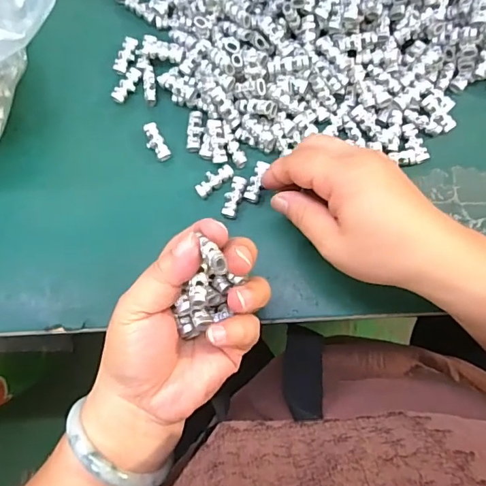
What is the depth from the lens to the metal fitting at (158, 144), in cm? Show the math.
Edges: (145, 123), (164, 161)
Real size across the line of sight ≈ 3.1 cm
Apparent size = √((164 − 145)² + (161 − 123)²) = 42 px
Focal length ≈ 460 px
Depth = focal length × real size ÷ apparent size = 460 × 3.1 ÷ 42 = 34.0 cm
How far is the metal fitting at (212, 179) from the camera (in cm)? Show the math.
Edges: (196, 193), (230, 166)
Real size across the line of sight ≈ 3.2 cm
Apparent size = √((230 − 196)² + (193 − 166)²) = 43 px
Depth = focal length × real size ÷ apparent size = 460 × 3.2 ÷ 43 = 34.2 cm
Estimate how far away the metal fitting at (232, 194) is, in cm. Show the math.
Edges: (240, 176), (226, 218)
Real size across the line of sight ≈ 3.2 cm
Apparent size = √((240 − 226)² + (218 − 176)²) = 44 px
Depth = focal length × real size ÷ apparent size = 460 × 3.2 ÷ 44 = 33.5 cm
